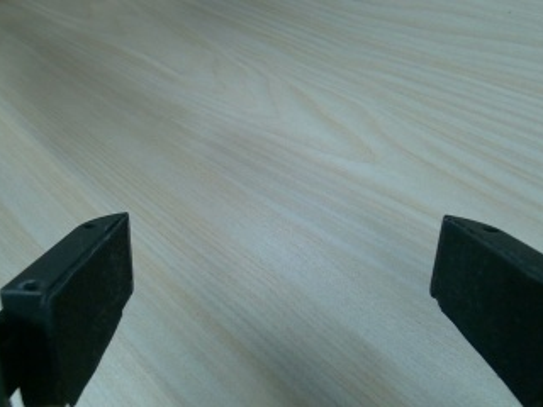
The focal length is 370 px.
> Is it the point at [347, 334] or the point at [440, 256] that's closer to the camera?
point at [440, 256]
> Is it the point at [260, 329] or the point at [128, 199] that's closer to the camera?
point at [260, 329]
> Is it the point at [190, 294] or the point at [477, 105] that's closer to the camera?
point at [190, 294]
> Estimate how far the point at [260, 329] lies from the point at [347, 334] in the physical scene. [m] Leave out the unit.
0.032
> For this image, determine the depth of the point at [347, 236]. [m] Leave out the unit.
0.160
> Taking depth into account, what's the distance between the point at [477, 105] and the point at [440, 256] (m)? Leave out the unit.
0.134
